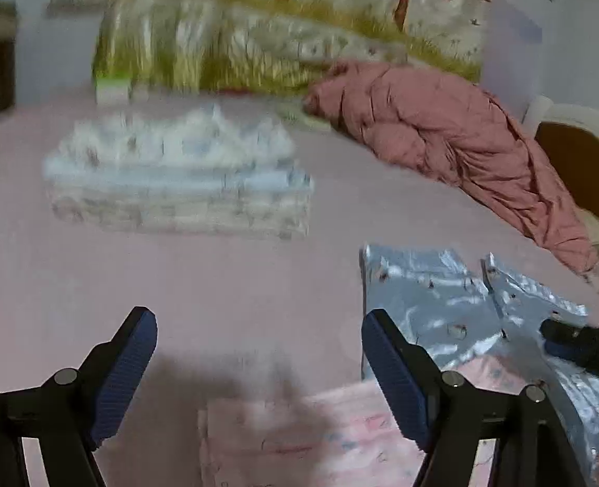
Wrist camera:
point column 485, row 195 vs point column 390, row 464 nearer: point column 390, row 464
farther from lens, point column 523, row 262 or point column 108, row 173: point column 523, row 262
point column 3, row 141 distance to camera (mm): 377
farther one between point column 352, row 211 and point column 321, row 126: point column 321, row 126
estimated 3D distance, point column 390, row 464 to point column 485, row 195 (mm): 803
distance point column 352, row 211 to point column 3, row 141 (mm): 650
